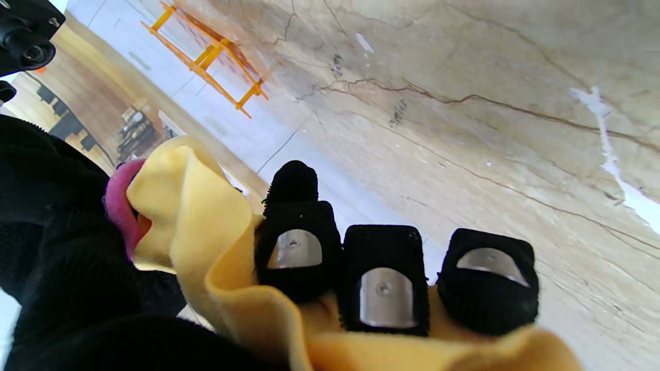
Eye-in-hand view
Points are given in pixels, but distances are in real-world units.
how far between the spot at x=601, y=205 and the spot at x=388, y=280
About 12.0 centimeters.
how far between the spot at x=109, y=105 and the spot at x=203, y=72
About 58.9 centimeters.
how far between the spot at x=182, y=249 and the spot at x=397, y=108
About 15.6 centimeters.
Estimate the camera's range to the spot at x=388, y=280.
About 6.1 centimeters.
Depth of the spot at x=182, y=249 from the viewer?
About 6.7 centimeters.
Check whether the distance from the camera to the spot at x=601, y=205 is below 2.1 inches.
No.
